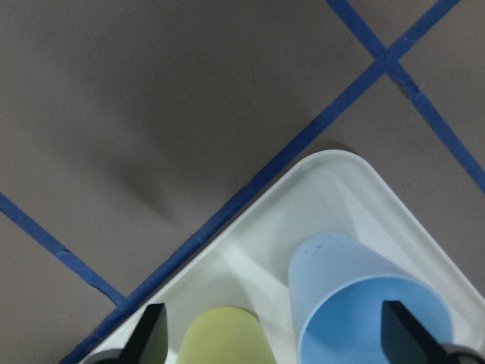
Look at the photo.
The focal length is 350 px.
[request] Am I supposed to move up or down in my camera frame to point at the IKEA cup at pixel 341,280?
[reply] up
[request] Does the IKEA cup at pixel 341,280 appear on the right-hand side relative to the gripper? Answer yes or no.
[reply] Yes.
[request] What's the camera's distance to the IKEA cup at pixel 341,280, in cm?
[reply] 16.4
